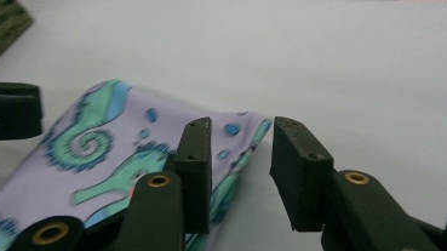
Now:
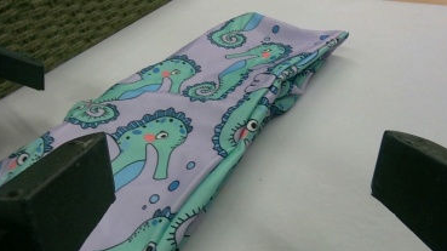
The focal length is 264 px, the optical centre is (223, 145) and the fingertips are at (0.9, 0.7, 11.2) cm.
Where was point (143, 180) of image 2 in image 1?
out of view
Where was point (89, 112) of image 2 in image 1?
out of view
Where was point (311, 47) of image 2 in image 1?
[214, 174]
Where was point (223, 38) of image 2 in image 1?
[73, 145]
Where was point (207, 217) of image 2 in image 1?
out of view
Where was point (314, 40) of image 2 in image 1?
[218, 145]
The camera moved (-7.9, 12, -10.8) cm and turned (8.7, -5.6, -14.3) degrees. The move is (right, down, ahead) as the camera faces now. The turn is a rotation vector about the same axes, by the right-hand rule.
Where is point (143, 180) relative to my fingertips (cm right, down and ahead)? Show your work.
Match in image 1: out of view, so can't triangulate
Depth ~ 17.4 cm
Right of the camera = (x - centre x) * depth / focal length = (143 - 223) * 17.4 / 264 = -5.3 cm
Down from the camera = (y - centre y) * depth / focal length = (180 - 145) * 17.4 / 264 = 2.3 cm
From the fingertips = (right, down, depth) - fingertips = (-5.3, 2.3, 17.4) - (0.9, 0.7, 11.2) = (-6.2, 1.6, 6.2) cm
Would the fingertips close on that exact spot? no
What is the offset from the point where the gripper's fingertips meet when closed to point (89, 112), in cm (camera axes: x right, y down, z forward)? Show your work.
Match in image 1: out of view, so can't triangulate
Depth ~ 20.9 cm
Right of the camera = (x - centre x) * depth / focal length = (89 - 223) * 20.9 / 264 = -10.6 cm
Down from the camera = (y - centre y) * depth / focal length = (112 - 145) * 20.9 / 264 = -2.6 cm
From the fingertips = (right, down, depth) - fingertips = (-10.6, -2.6, 20.9) - (0.9, 0.7, 11.2) = (-11.5, -3.3, 9.7) cm
Would the fingertips close on that exact spot? no
